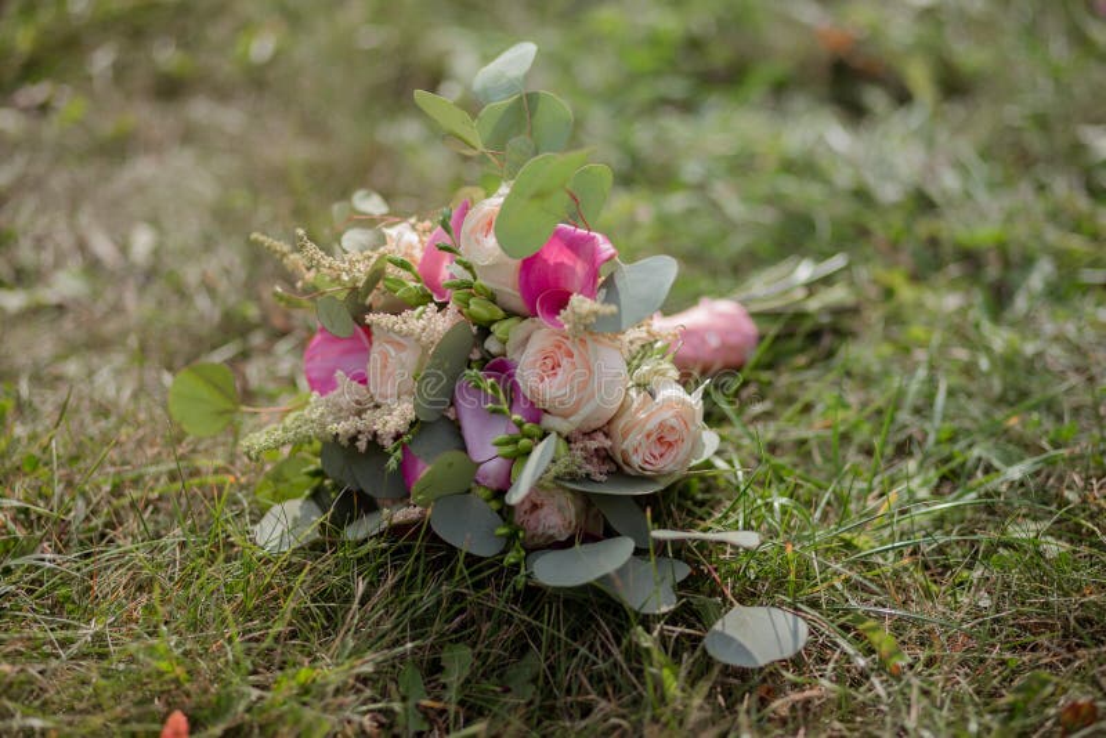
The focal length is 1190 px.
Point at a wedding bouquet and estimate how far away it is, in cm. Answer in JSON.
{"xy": [501, 380], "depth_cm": 61.6}
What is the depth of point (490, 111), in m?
0.630
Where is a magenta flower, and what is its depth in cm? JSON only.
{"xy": [491, 422], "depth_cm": 60.7}
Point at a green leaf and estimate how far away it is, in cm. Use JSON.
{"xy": [621, 484], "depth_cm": 61.1}
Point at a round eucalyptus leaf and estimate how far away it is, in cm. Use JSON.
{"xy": [711, 536], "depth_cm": 58.2}
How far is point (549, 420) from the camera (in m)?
0.597
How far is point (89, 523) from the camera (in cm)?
68.8
